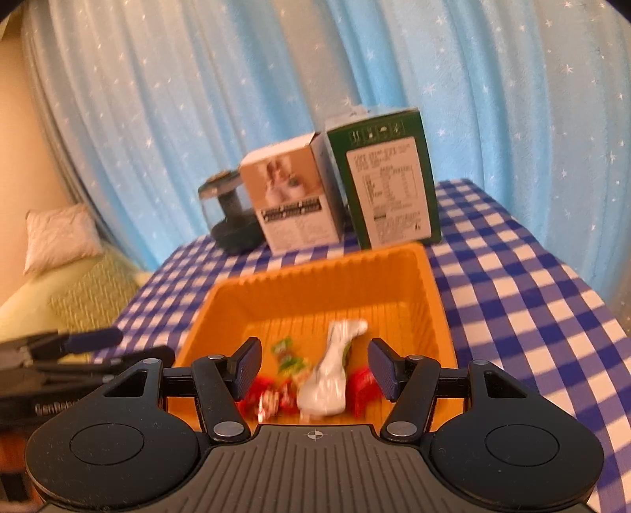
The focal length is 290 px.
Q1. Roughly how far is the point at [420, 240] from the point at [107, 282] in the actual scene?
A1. Looks like 1.257 m.

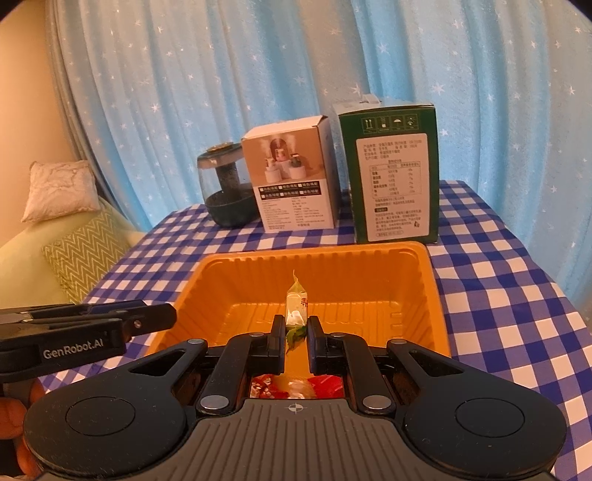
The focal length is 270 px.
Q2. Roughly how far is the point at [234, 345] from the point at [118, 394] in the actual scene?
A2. Looks like 0.043 m.

